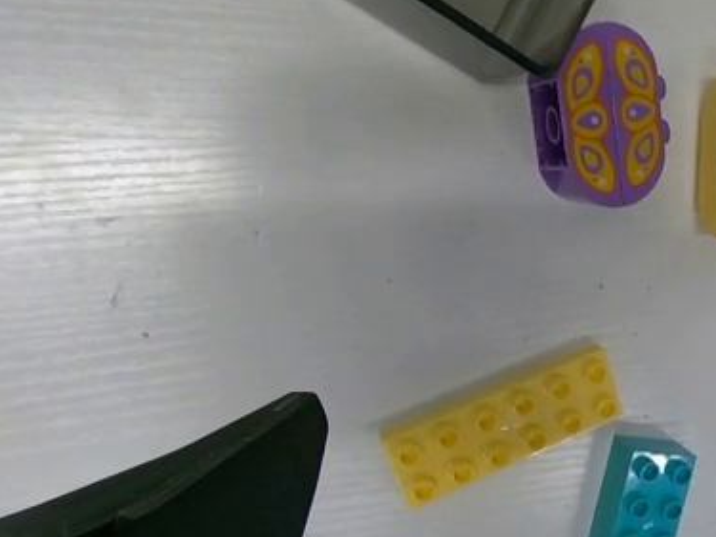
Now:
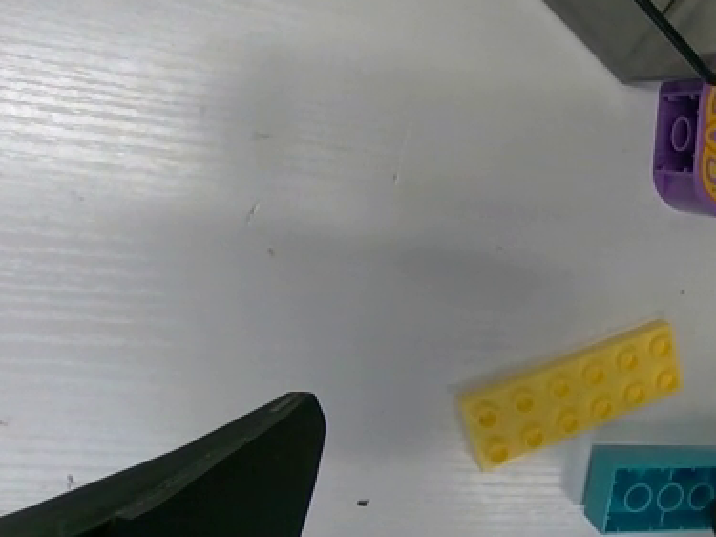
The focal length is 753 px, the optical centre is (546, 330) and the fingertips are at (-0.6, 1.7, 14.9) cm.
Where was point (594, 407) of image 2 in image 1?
[525, 438]
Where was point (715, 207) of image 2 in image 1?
[600, 197]
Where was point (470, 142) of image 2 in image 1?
[330, 181]
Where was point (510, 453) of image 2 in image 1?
[438, 490]
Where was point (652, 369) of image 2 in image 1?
[586, 396]
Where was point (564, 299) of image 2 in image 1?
[470, 322]
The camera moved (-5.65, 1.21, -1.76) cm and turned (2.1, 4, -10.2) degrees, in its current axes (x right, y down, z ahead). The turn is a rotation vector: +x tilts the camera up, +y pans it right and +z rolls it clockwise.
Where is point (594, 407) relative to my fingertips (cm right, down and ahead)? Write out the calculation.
Same point in image 1: (525, 438)
Lens distortion: small
Corrected for the turn = (525, 438) rotated by (-2.1, -4, 10.2) degrees = (451, 457)
Parallax in x = 451 - 594 = -143 px
Pixels from centre = 451 - 546 = -95 px
Depth = (focal length * move right - pixels from centre * move ahead) / parallax = (753 * (-5.65) - (-95) * (-1.76)) / (-143) = (-4254.45 - 167.2) / (-143) = -4421.65 / (-143) = 30.9 cm
Right of the camera = (x - centre x) * depth / focal length = (594 - 546) * 30.9 / 753 = 2.0 cm
Down from the camera = (y - centre y) * depth / focal length = (407 - 330) * 30.9 / 753 = 3.2 cm
Offset = (right, down, depth) - fingertips = (2.0, 3.2, 30.9) - (-0.6, 1.7, 14.9) = (2.6, 1.5, 16.0) cm
Would closing now pinch that exact spot? no
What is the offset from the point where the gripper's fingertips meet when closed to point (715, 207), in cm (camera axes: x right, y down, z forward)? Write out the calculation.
Same point in image 1: (600, 197)
Lens distortion: small
Corrected for the turn = (600, 197) rotated by (-2.1, -4, 10.2) degrees = (567, 232)
Parallax in x = 567 - 715 = -148 px
Pixels from centre = 567 - 546 = 21 px
Depth = (focal length * move right - pixels from centre * move ahead) / parallax = (753 * (-5.65) - 21 * (-1.76)) / (-148) = (-4254.45 - (-36.96)) / (-148) = -4217.49 / (-148) = 28.5 cm
Right of the camera = (x - centre x) * depth / focal length = (715 - 546) * 28.5 / 753 = 6.4 cm
Down from the camera = (y - centre y) * depth / focal length = (207 - 330) * 28.5 / 753 = -4.7 cm
Offset = (right, down, depth) - fingertips = (6.4, -4.7, 28.5) - (-0.6, 1.7, 14.9) = (7.0, -6.4, 13.6) cm
Would closing now pinch that exact spot? no
